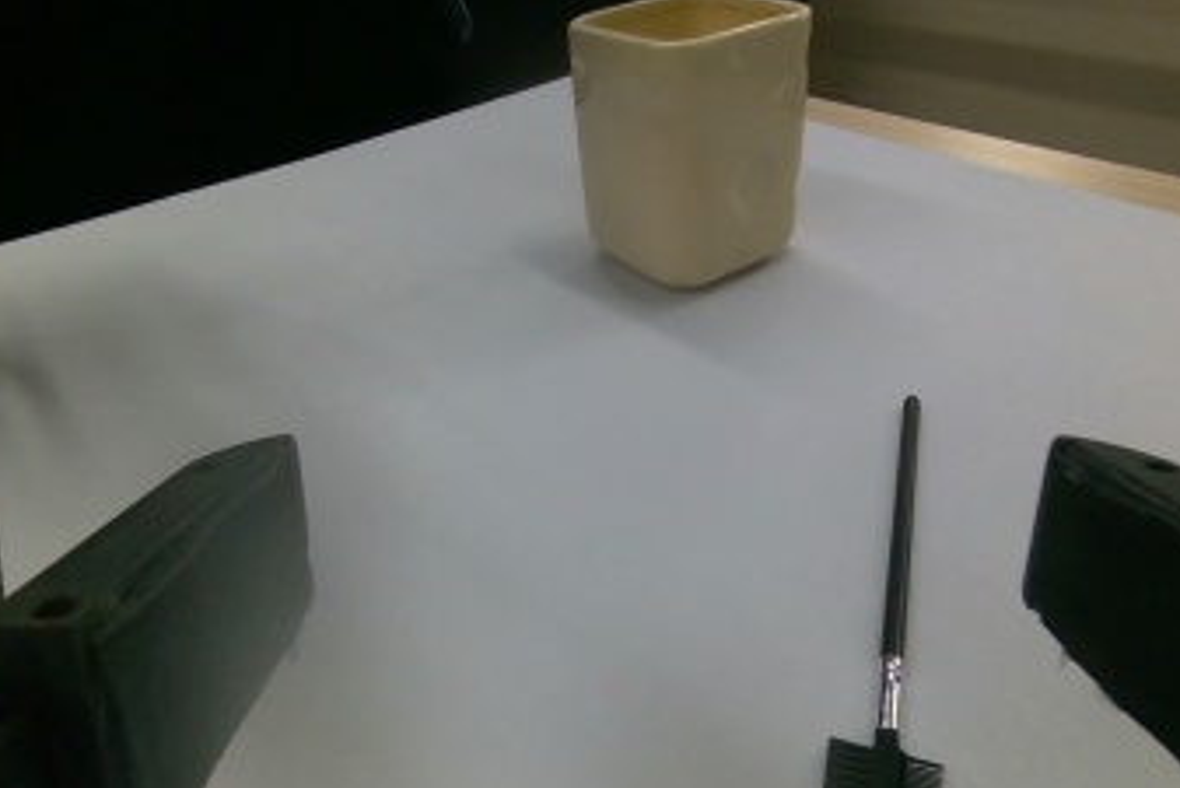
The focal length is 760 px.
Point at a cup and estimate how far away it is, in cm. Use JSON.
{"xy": [688, 57], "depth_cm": 28.3}
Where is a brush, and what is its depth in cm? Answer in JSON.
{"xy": [884, 786], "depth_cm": 16.9}
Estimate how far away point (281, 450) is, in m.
0.08
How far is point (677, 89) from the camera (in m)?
0.29
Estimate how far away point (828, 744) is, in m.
0.18
